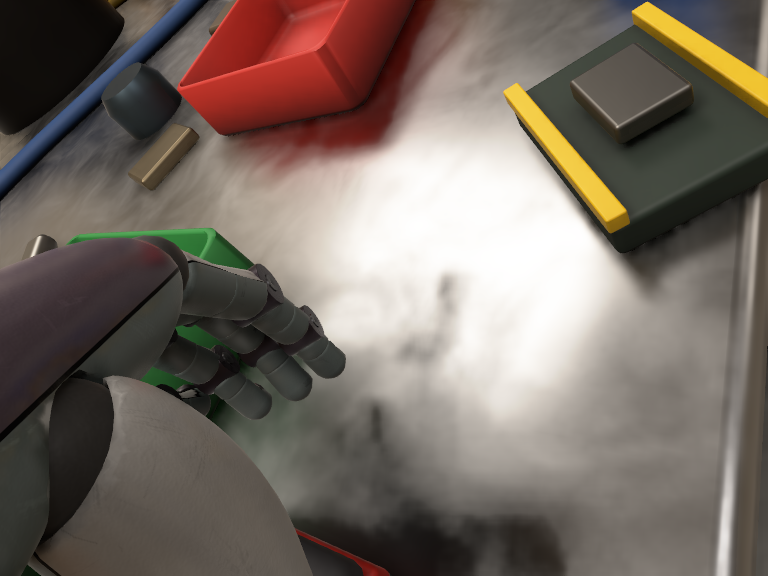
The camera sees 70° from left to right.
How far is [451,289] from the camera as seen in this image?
0.242 m

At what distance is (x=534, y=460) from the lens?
0.605ft

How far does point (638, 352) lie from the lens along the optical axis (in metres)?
0.187

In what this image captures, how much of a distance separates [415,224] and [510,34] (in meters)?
0.140

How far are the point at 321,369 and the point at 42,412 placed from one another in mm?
147

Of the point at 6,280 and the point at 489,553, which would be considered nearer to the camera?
the point at 6,280

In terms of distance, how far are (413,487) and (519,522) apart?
4.1cm

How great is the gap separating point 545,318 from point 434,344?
0.047m

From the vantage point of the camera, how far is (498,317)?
0.222 meters

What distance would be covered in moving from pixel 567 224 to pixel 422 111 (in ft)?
0.443

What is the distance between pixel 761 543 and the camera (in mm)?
183

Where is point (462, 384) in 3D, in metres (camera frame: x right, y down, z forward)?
(0.030, 0.037, 0.213)

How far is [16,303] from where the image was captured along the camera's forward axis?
79mm

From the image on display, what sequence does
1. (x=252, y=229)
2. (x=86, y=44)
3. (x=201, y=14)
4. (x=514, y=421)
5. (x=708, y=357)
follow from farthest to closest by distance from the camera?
(x=86, y=44) → (x=201, y=14) → (x=252, y=229) → (x=514, y=421) → (x=708, y=357)

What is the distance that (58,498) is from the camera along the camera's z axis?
70 millimetres

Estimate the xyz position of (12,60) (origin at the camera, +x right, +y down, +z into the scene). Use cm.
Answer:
(-48.9, -29.9, 72.5)

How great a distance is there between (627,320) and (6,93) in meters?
0.863

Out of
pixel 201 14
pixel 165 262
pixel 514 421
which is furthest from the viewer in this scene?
pixel 201 14

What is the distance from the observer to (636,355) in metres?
0.186

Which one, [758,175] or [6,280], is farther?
[758,175]

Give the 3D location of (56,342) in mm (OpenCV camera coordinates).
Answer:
(-46, 8, 77)

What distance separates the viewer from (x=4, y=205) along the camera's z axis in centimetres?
63.9

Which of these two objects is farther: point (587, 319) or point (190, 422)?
point (587, 319)
